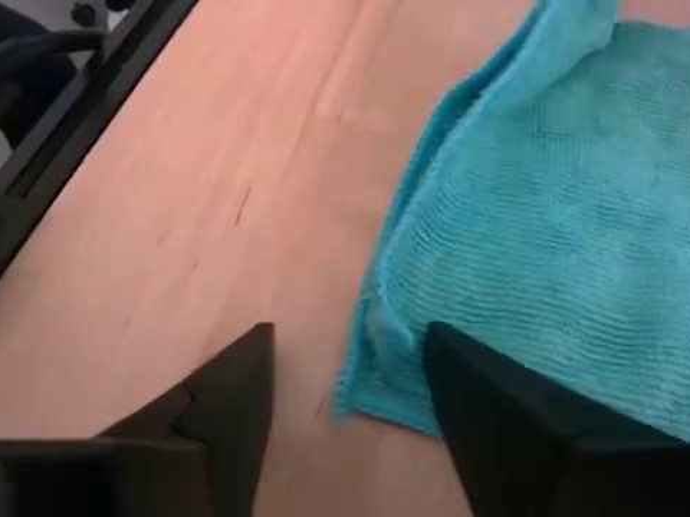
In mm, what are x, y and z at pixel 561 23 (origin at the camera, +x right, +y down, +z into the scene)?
(57, -63, 128)

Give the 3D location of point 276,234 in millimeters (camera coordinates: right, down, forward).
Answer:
(-16, -5, 106)

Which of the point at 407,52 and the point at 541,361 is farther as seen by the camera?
the point at 407,52

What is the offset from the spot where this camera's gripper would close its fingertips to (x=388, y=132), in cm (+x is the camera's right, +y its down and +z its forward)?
(0.8, -5.2, 1.2)

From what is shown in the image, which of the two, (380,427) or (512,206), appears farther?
(512,206)

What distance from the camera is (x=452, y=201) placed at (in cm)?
11.4

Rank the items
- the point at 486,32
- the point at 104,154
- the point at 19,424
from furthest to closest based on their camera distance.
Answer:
the point at 486,32
the point at 104,154
the point at 19,424

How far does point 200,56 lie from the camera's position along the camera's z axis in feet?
0.425

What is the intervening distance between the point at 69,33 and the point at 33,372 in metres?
0.094

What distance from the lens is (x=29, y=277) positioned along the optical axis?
0.099 metres

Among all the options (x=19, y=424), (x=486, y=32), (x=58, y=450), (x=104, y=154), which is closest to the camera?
(x=58, y=450)

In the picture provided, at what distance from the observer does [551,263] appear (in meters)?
0.109

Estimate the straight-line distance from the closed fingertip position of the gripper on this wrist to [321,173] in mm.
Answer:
41

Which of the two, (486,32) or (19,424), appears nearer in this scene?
(19,424)

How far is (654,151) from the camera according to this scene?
0.411ft

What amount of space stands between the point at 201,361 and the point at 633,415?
8.8 cm

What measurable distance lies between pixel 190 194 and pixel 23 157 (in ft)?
0.142

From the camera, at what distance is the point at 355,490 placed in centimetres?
8.7

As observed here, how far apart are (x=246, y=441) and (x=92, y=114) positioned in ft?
0.308

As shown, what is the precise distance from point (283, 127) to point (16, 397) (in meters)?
0.085

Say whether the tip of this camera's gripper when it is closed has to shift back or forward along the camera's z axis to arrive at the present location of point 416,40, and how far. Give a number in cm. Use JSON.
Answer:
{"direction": "forward", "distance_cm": 2.8}

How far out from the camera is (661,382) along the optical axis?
0.099 metres

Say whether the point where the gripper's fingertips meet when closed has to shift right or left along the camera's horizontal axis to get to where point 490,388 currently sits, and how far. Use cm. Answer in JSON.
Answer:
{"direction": "right", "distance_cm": 2.0}

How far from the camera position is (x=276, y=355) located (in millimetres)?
97

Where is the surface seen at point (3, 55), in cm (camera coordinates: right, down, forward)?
(-9.1, -5.4, 11.8)

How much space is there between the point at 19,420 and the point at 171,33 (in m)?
0.109

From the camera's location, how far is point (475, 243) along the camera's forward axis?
0.110 metres
